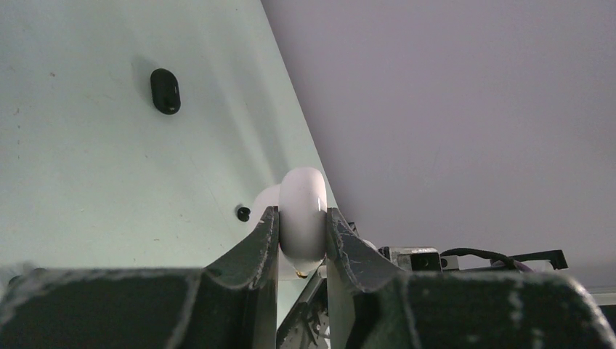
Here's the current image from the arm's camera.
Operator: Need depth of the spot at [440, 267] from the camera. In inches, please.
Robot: 8.3 in from the camera.
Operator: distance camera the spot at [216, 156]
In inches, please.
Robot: It's roughly 20.4 in from the lens.
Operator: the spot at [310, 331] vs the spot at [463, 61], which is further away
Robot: The more distant is the spot at [463, 61].
